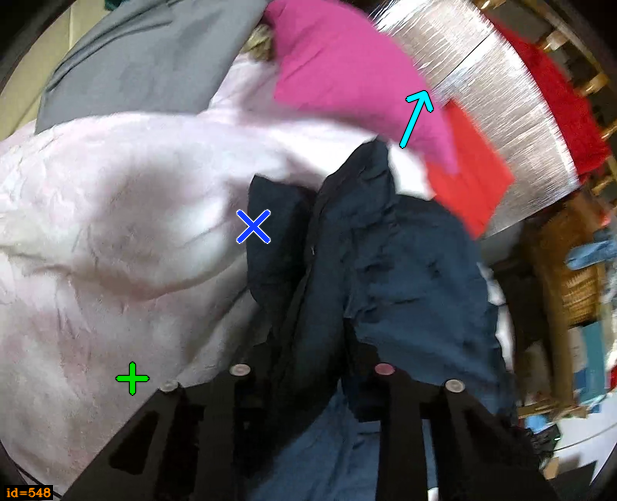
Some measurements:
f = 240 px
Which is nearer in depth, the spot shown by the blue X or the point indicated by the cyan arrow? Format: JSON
{"estimate": "spot shown by the blue X"}
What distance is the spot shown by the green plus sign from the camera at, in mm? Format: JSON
{"estimate_mm": 100}
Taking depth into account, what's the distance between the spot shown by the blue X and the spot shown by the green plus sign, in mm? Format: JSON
{"estimate_mm": 123}
